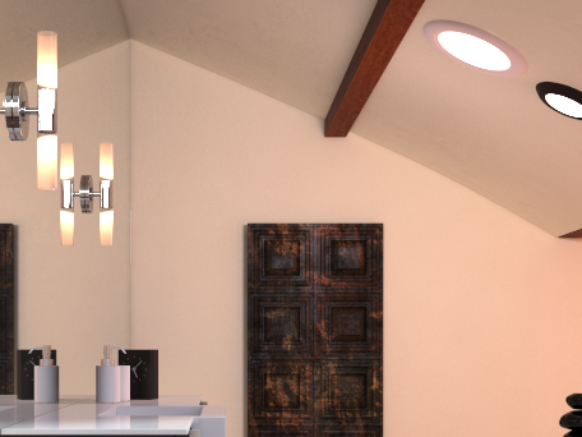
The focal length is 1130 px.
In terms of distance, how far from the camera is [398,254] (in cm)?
549

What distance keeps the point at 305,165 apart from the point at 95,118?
1760mm

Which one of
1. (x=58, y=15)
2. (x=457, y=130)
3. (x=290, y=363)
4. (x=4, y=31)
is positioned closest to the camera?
(x=4, y=31)

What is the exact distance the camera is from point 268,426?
5288 millimetres

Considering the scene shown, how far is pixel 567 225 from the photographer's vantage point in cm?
525

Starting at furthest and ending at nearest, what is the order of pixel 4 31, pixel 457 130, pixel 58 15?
pixel 457 130
pixel 58 15
pixel 4 31

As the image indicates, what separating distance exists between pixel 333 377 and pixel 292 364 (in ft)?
0.67

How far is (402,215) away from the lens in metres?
5.52

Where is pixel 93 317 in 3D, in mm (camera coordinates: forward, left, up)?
(3790, 667, -332)

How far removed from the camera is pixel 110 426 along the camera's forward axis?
88.3 inches

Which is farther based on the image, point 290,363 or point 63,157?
point 290,363

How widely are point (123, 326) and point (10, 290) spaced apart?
8.79 ft

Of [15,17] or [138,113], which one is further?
[138,113]

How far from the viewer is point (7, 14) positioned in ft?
7.65

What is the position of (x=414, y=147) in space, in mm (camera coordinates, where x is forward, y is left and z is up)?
(5316, -561, 317)

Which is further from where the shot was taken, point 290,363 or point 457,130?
point 290,363

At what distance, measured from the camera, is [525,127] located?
4.30 m

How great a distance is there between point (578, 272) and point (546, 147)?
132 cm

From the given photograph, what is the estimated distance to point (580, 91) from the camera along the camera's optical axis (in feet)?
12.2

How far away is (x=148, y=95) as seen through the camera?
5531 millimetres

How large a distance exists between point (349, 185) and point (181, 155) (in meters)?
0.82

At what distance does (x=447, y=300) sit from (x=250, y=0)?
74.8 inches

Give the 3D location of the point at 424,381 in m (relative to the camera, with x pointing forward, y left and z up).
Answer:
(5.42, -0.64, -0.78)
